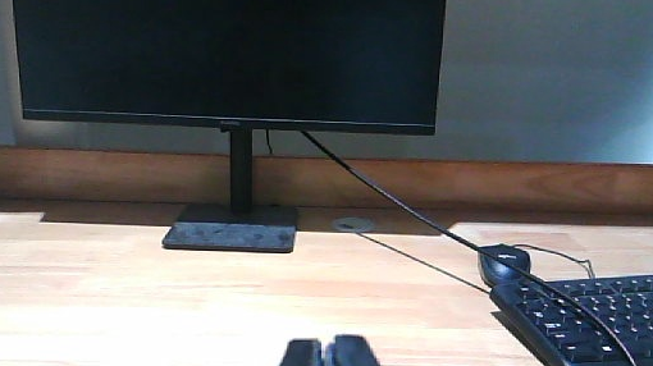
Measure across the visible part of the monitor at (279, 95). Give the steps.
True span ~ 53.7 cm
Opposite edges: (21, 95), (437, 95)
Span in the image = 437 - 21 = 416 px
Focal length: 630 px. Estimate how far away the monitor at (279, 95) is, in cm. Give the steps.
Distance from the camera = focal length * true span / span in the image = 630 * 53.7 / 416 = 81.3 cm
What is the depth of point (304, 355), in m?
0.098
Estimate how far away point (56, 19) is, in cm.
77.6
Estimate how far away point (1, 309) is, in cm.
64.4
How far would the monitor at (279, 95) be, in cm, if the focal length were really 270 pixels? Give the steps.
Distance from the camera = focal length * true span / span in the image = 270 * 53.7 / 416 = 34.9 cm
